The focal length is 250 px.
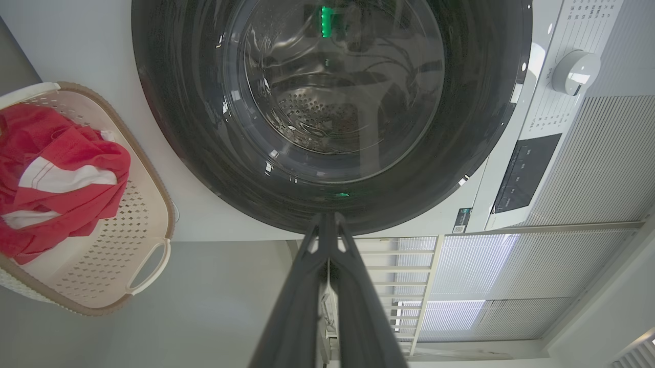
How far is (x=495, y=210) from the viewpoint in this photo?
455mm

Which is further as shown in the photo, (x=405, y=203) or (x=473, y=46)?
(x=405, y=203)

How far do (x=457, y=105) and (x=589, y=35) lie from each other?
6.93 inches

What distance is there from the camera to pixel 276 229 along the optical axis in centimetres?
50.1

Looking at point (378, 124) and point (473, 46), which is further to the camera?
point (378, 124)

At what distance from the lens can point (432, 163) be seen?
14.52 inches

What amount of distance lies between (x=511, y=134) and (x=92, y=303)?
63.2cm

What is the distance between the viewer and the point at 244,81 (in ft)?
1.215

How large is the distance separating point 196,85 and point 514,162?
480mm

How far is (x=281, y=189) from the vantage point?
1.349ft

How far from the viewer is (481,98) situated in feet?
0.996

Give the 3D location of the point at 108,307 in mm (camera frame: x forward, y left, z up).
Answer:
(325, 291, -175)

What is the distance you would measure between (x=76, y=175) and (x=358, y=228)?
0.378m

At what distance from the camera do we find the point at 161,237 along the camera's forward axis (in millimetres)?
438

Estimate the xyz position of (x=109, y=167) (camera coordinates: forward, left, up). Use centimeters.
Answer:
(30.6, 27.0, 1.2)

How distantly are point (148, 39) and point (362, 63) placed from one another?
270mm

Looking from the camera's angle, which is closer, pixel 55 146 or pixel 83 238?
pixel 55 146

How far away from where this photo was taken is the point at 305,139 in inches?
16.60

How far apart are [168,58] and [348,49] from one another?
0.230m

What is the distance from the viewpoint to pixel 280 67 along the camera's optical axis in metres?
0.369

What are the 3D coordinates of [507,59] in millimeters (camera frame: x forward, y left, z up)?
(266, -197, 129)
